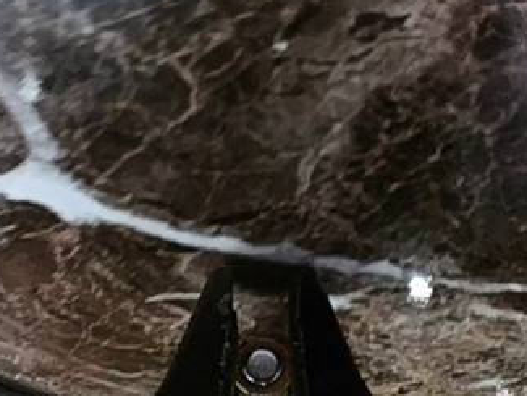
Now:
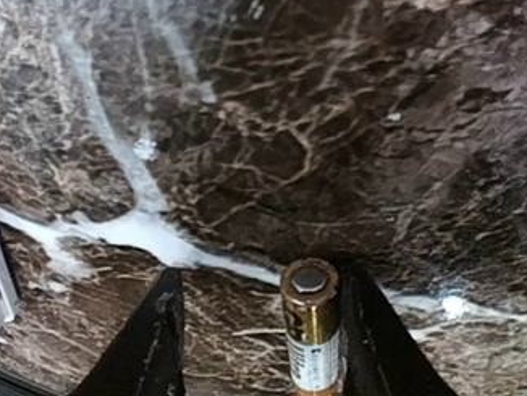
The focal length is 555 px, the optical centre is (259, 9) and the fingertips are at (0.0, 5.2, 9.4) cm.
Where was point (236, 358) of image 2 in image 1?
[155, 327]
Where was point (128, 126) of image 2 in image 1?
[12, 65]
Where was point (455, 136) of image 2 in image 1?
[350, 69]
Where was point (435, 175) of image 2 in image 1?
[334, 115]
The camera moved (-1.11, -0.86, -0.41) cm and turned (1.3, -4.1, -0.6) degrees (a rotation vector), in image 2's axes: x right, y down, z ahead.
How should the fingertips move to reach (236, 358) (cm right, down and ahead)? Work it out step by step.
Same point in image 1: (155, 327)
Lens distortion: too large to triangulate
Depth ≈ 11.4 cm
Right of the camera ≈ -0.5 cm
Down from the camera ≈ 8.3 cm
Offset = (right, down, depth) - fingertips = (-0.5, 8.3, 11.4) - (0.0, 5.2, 9.4) = (-0.5, 3.1, 2.0) cm
Would the fingertips close on that exact spot? no
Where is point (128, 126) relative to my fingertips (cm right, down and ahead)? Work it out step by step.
Same point in image 1: (12, 65)
Lens distortion: too large to triangulate
Depth ≈ 8.3 cm
Right of the camera = (x - centre x) * depth / focal length = (128 - 259) * 8.3 / 555 = -2.0 cm
Down from the camera = (y - centre y) * depth / focal length = (126 - 9) * 8.3 / 555 = 1.7 cm
Offset = (right, down, depth) - fingertips = (-2.0, 1.7, 8.3) - (0.0, 5.2, 9.4) = (-2.0, -3.5, -1.1) cm
Would the fingertips close on that exact spot? no
